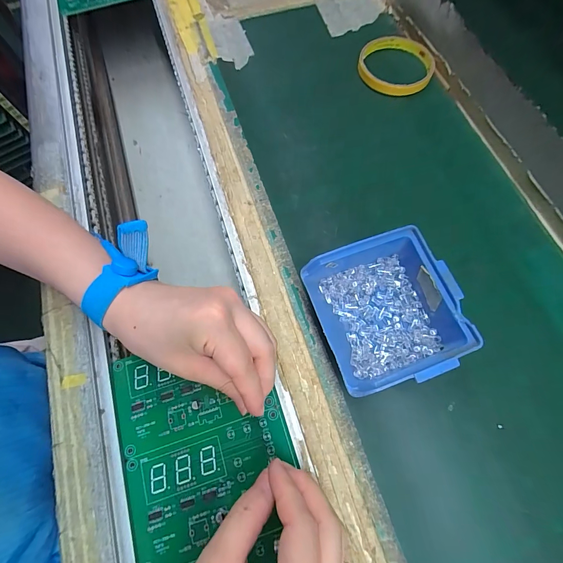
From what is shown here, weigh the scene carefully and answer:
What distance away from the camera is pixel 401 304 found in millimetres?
265

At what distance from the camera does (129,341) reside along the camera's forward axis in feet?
0.695

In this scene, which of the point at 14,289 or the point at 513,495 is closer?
the point at 513,495

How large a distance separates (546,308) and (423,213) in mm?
128

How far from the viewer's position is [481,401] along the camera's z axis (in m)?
0.246

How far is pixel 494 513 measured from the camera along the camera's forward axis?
218 millimetres

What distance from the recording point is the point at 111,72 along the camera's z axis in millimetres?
546

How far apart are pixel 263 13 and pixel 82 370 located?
1.545 feet

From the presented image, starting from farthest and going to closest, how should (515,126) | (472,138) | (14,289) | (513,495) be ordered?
1. (14,289)
2. (472,138)
3. (515,126)
4. (513,495)

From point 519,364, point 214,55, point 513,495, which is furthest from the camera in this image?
point 214,55

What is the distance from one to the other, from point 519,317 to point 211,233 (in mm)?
354

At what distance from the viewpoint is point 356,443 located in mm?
234

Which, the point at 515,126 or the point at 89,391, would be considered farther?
the point at 515,126

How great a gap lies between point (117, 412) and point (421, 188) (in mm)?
338

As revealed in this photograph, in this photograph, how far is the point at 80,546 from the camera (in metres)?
0.219

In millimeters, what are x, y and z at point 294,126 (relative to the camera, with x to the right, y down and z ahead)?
(14, -168, 347)

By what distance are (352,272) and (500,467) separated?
0.175 metres

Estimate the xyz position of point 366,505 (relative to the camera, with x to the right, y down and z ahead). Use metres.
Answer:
(0.058, 0.155, 0.221)

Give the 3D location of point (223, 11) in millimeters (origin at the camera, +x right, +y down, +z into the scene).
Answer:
(-77, -357, 424)

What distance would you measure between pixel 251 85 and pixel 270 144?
9.6 cm

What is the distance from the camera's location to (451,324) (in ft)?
0.826

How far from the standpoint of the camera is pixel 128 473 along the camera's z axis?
0.242 metres
